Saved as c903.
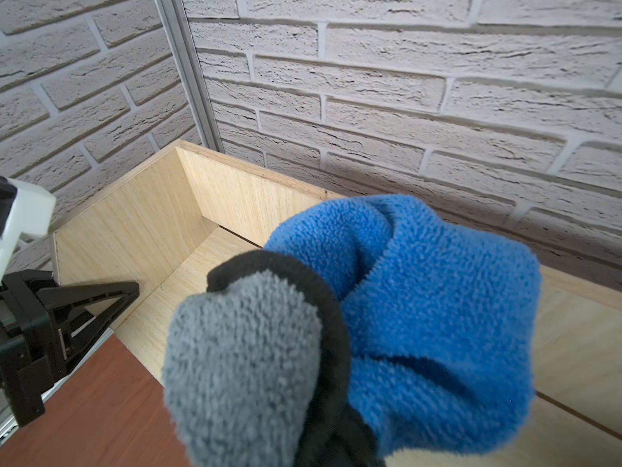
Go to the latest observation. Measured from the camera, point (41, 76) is 33 cm away.
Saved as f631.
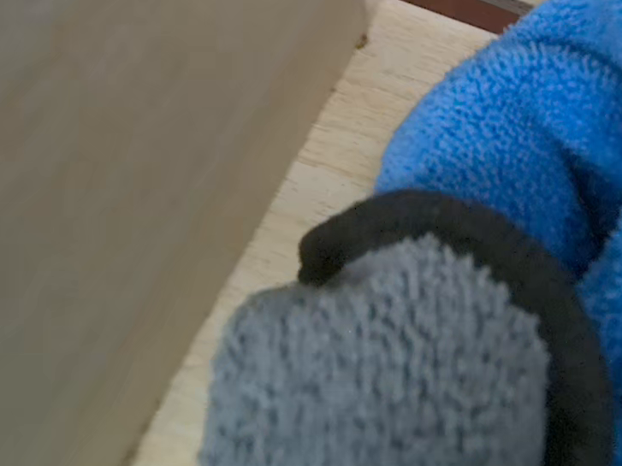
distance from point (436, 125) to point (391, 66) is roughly 8 cm
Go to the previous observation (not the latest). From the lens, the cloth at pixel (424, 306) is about 7 cm away.
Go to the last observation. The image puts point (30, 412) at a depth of 10 cm.
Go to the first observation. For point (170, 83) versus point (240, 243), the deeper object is point (170, 83).
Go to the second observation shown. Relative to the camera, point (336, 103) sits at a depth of 15 cm.
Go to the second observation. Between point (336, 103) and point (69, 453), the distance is 9 cm.
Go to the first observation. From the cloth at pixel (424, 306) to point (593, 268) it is 49 cm.
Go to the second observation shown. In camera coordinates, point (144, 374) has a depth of 12 cm.
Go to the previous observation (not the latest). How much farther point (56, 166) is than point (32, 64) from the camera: 6 cm.
